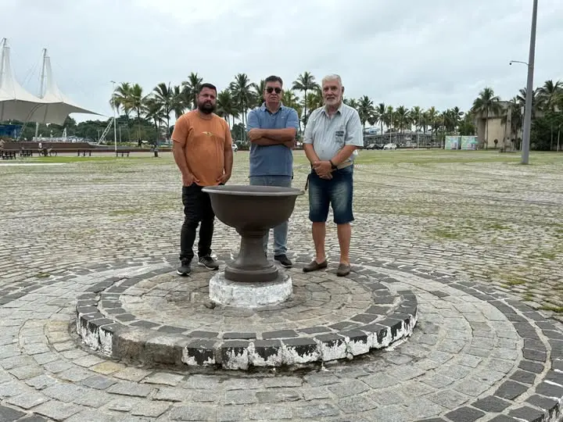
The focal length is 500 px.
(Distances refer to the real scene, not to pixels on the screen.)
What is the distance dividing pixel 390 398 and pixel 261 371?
2.63ft

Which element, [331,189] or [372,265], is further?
[372,265]

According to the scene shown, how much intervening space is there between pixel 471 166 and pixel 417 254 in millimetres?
24485

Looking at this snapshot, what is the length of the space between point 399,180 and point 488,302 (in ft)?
50.6

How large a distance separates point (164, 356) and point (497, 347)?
7.44ft

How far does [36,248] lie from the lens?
7.01m

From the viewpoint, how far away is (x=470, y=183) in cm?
1841

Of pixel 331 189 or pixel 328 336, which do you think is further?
pixel 331 189

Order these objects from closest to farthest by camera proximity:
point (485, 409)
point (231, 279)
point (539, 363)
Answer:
point (485, 409) < point (539, 363) < point (231, 279)

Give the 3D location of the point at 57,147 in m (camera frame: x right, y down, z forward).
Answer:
(-28.73, -8.17, 64.56)

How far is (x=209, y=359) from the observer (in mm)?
3107

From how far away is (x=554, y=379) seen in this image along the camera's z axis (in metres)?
3.03

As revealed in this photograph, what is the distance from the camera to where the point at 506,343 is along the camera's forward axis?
11.8ft

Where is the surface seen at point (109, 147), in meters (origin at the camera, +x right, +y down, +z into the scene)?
(-24.59, -9.13, 72.12)

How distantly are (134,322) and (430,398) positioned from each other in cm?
205

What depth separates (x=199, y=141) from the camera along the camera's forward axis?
500 cm

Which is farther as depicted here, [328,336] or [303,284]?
[303,284]

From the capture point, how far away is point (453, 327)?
3.91m

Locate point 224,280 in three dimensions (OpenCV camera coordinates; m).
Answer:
(-0.48, 0.58, 4.23)

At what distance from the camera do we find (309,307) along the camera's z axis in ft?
13.0

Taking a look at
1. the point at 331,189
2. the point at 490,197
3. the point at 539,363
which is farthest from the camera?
the point at 490,197

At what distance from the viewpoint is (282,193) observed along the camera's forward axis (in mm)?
3947

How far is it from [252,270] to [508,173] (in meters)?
22.3
